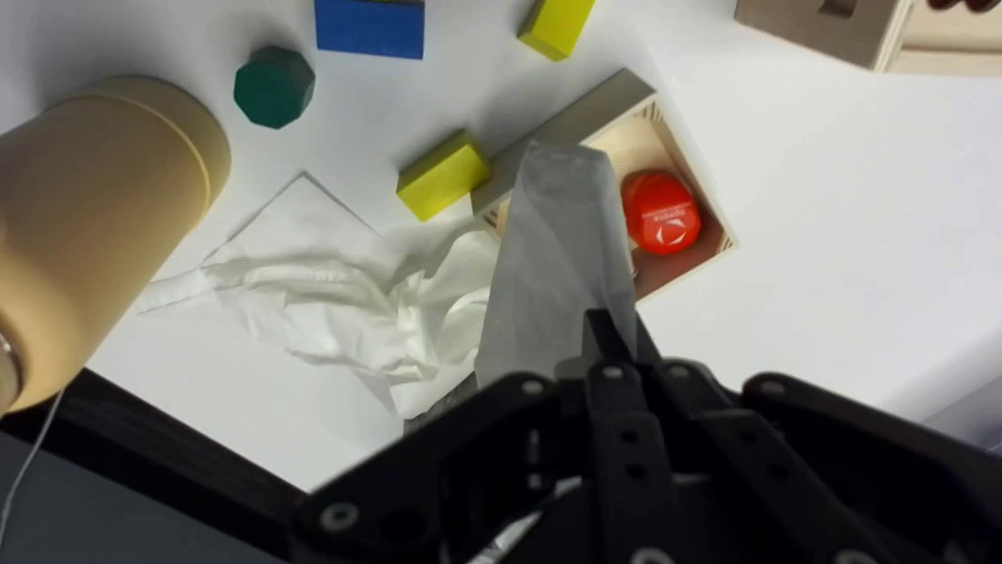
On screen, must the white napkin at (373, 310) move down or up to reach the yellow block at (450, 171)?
Up
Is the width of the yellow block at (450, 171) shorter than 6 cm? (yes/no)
Yes
